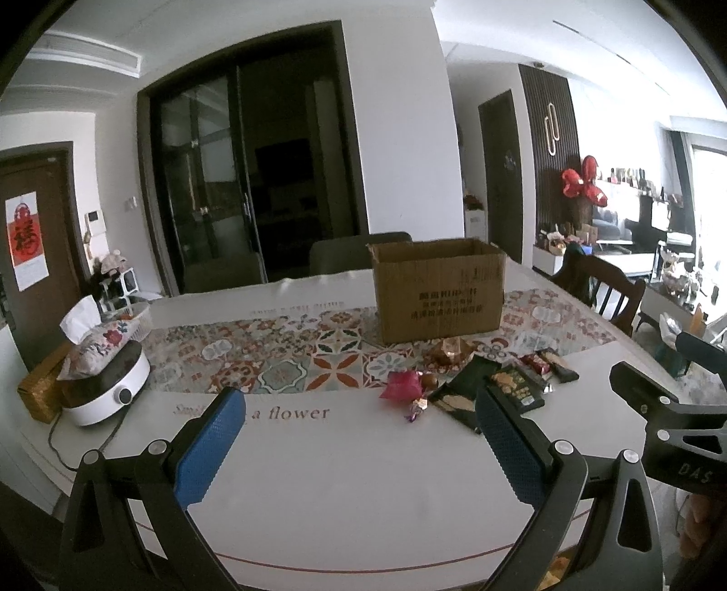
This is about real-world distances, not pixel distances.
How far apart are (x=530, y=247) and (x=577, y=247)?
6.923ft

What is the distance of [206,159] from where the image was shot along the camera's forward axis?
58.80 inches

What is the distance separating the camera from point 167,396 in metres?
0.41

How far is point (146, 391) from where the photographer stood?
1.372 ft

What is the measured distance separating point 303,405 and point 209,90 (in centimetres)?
209.3

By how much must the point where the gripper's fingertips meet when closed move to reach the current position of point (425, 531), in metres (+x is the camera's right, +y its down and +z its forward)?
(0.061, 0.172, 0.063)

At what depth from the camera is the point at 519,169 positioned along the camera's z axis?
94.23 inches

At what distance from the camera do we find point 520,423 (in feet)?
0.25

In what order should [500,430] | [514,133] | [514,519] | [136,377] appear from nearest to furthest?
[500,430] → [514,519] → [136,377] → [514,133]

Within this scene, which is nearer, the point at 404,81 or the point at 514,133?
the point at 404,81

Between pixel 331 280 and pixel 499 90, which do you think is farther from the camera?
pixel 499 90

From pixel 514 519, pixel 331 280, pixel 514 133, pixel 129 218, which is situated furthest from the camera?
pixel 514 133

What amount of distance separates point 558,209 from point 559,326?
258.8cm

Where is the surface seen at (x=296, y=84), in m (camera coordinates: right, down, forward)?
(-0.417, -1.476, 1.363)

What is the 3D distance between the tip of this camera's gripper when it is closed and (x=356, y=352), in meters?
0.36

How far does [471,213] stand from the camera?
3425mm

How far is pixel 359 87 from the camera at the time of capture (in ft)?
4.08

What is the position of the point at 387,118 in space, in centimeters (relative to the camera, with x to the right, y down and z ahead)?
(15.8, -109.5, 133.1)

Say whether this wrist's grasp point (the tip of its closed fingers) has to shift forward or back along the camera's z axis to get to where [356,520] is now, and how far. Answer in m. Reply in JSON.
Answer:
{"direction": "forward", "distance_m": 0.084}

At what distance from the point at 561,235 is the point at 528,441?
9.109 feet

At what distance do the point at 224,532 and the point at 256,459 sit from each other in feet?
0.36

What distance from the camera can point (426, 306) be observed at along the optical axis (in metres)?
0.46

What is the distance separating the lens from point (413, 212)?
157.2 centimetres

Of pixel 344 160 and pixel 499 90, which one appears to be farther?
pixel 499 90

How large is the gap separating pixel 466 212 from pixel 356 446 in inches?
147.38

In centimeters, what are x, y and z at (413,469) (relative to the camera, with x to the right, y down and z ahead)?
(5.8, 17.4, 26.3)

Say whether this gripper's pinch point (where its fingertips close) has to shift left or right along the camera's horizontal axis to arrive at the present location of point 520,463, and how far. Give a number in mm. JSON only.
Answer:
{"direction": "right", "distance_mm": 49}
